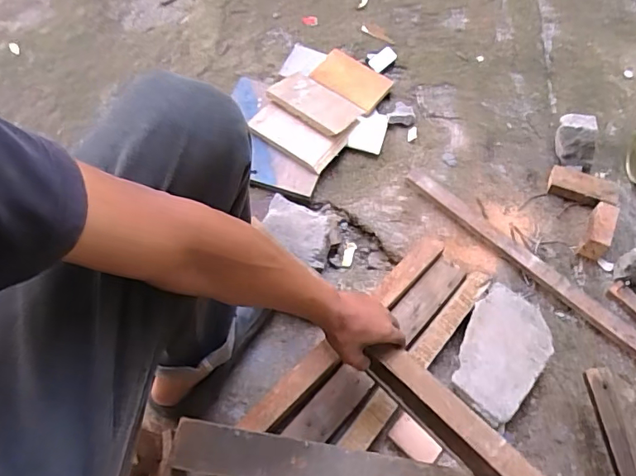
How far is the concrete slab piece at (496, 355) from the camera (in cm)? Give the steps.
Opposite edges: (531, 302), (468, 404)
Actual size: about 18.9 cm
Apparent size = sqrt((531 - 468)^2 + (404 - 302)^2) = 120 px
Focal length: about 490 px
Distance from the camera = focal length * actual size / apparent size = 490 * 18.9 / 120 = 77.2 cm
